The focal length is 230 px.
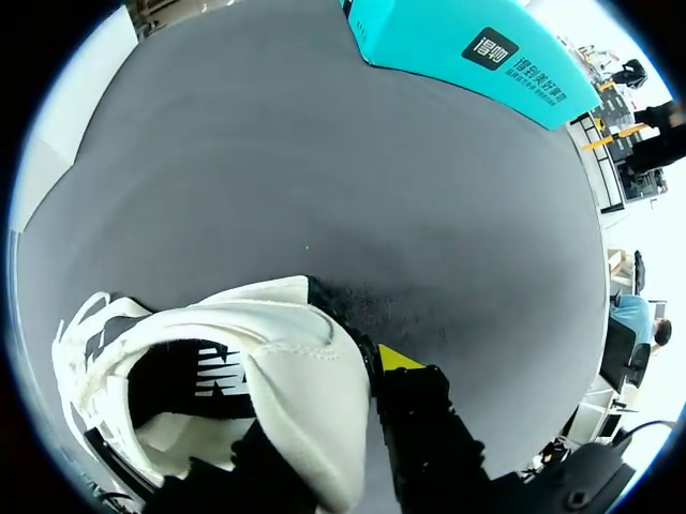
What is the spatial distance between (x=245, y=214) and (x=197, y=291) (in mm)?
64

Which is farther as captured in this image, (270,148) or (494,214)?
(494,214)

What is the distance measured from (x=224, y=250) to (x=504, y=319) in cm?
25.1

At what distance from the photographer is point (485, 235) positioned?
0.607ft

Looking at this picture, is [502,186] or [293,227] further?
[502,186]

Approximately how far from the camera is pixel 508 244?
0.194 m

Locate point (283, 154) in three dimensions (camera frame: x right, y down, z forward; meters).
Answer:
(-0.056, -0.080, 0.145)

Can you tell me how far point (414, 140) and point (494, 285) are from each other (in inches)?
5.97

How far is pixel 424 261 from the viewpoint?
166 millimetres

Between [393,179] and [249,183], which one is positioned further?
[393,179]

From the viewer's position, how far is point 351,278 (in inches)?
5.97

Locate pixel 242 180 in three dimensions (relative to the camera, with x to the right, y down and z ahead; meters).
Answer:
(-0.083, -0.059, 0.137)

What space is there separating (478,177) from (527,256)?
107mm

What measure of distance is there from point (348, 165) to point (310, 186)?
0.111 feet

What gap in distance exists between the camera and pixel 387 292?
0.516 feet

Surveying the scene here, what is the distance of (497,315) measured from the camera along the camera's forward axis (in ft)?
0.605

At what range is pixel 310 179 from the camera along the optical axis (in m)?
0.149

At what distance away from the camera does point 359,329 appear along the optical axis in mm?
151

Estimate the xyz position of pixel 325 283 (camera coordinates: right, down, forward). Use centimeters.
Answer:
(-2.2, 1.3, 14.7)

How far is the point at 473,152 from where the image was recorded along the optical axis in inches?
7.51

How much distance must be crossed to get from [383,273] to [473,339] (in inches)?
4.19
